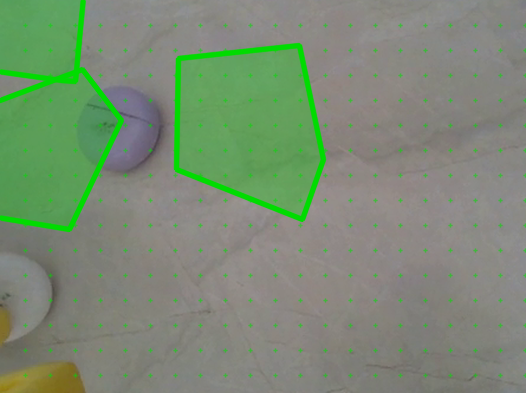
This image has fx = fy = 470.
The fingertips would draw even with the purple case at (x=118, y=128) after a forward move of 0.186 m.
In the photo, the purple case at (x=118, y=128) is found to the left of the gripper.
